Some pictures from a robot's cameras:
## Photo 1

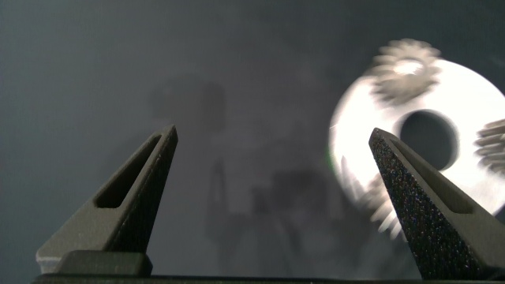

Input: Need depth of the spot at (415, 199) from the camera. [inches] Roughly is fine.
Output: approximately 3 inches
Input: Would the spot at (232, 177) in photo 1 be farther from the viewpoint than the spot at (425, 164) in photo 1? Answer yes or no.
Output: yes
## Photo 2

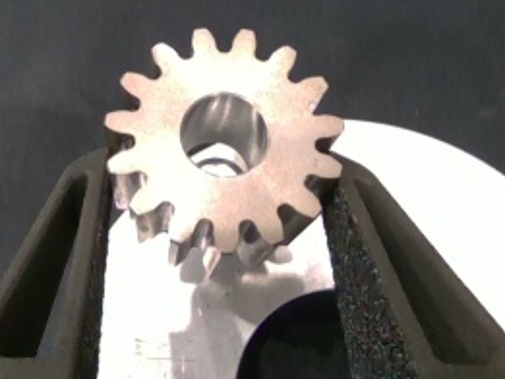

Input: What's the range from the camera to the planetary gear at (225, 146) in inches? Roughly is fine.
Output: approximately 5 inches
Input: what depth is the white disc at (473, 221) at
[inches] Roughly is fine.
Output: approximately 6 inches
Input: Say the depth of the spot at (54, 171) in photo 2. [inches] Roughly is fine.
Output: approximately 6 inches
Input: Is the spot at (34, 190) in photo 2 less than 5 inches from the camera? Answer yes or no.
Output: no
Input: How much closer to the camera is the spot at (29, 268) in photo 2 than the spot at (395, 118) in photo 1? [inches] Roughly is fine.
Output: 5 inches
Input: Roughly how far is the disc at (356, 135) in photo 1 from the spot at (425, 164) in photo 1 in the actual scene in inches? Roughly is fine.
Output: approximately 4 inches
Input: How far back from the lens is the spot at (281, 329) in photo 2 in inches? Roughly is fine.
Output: approximately 6 inches
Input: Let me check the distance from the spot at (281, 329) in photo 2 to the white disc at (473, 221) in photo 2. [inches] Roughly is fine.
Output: approximately 2 inches
